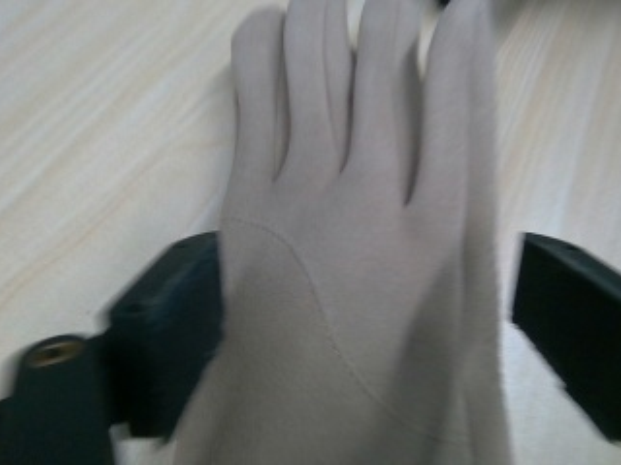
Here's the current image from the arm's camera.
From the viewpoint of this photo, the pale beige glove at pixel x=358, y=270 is 13.9 cm away.
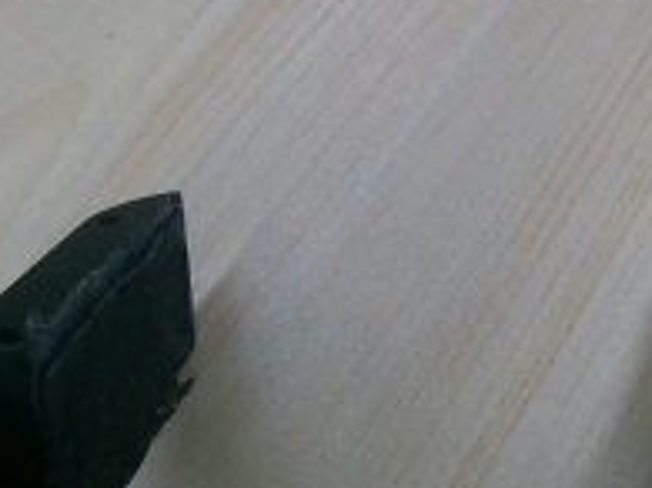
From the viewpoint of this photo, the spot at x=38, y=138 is 12.5 cm away.
